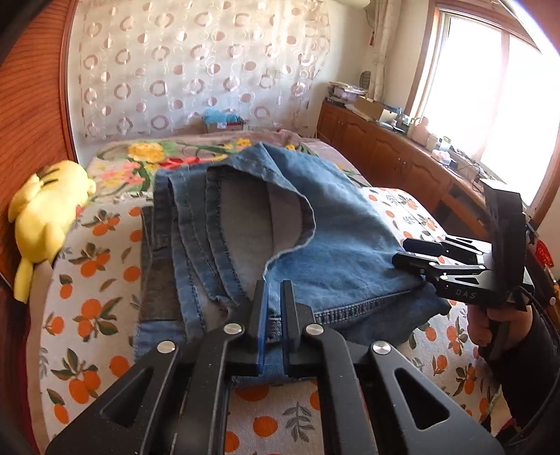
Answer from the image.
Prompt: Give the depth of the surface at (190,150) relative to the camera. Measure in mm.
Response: 959 millimeters.

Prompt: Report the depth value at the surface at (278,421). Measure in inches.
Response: 4.8 inches.

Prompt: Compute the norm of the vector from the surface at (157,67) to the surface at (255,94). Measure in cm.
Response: 90.6 centimeters.

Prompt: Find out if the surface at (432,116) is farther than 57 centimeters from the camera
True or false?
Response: True.

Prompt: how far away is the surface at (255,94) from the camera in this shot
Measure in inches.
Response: 63.6 inches.

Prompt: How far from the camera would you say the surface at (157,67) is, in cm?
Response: 111.7 centimeters.

